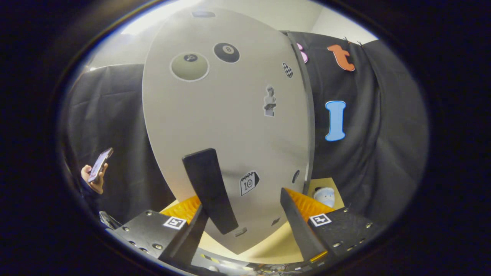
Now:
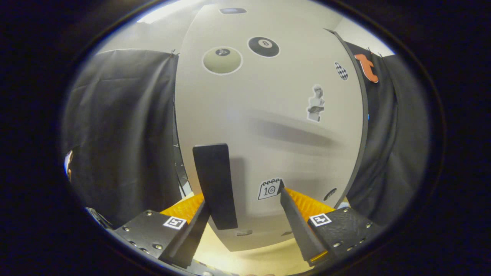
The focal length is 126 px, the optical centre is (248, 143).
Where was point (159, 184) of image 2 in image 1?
[159, 184]
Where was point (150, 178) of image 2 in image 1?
[150, 179]
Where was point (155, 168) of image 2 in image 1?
[155, 170]
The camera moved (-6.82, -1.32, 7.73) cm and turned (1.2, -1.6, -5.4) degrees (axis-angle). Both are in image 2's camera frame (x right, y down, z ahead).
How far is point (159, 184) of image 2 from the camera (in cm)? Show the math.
In image 1: (159, 184)
Lens distortion: too large to triangulate
Estimated depth: about 60.9 cm
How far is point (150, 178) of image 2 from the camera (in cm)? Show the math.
In image 1: (150, 179)
Lens distortion: too large to triangulate
Estimated depth: about 55.0 cm
